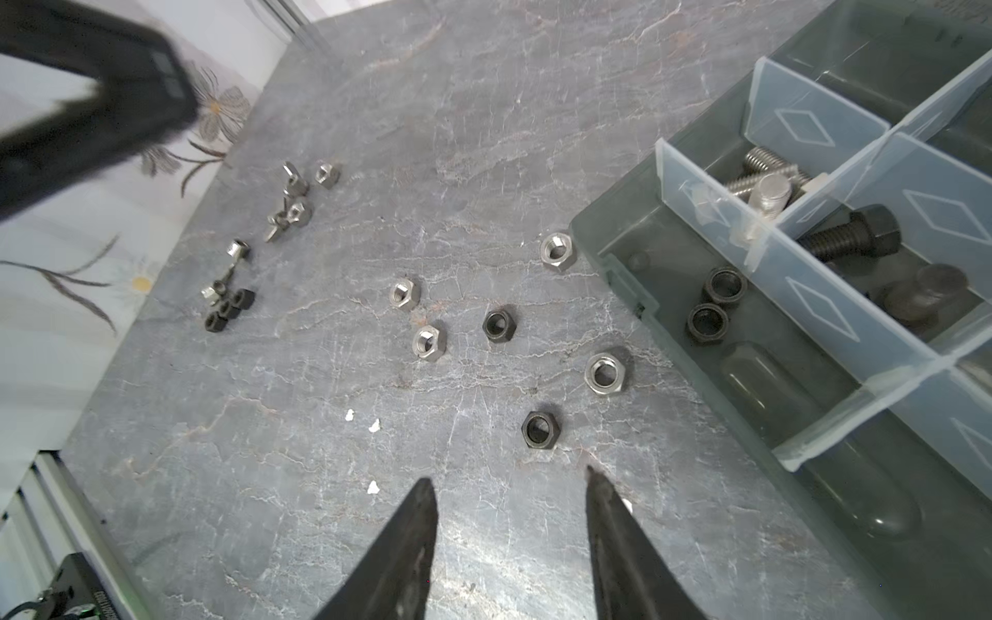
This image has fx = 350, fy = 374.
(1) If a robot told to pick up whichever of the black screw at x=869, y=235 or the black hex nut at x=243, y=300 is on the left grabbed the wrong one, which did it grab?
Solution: The black screw
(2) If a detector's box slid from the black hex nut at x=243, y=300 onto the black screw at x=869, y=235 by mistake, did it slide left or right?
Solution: Right
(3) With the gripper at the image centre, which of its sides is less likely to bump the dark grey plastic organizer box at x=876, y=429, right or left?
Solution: Left
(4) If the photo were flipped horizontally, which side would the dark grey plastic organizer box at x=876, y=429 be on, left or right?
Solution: Left
